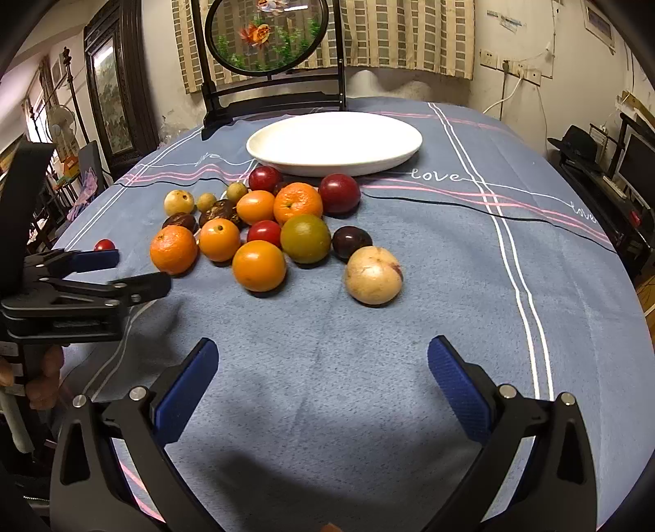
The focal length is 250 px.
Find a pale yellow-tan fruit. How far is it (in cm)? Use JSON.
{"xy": [373, 274], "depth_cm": 15.5}
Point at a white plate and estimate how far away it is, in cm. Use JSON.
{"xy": [317, 145], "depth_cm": 36.4}
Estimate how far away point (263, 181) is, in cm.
25.3
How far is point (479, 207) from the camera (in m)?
0.222
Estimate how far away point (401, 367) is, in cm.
13.2
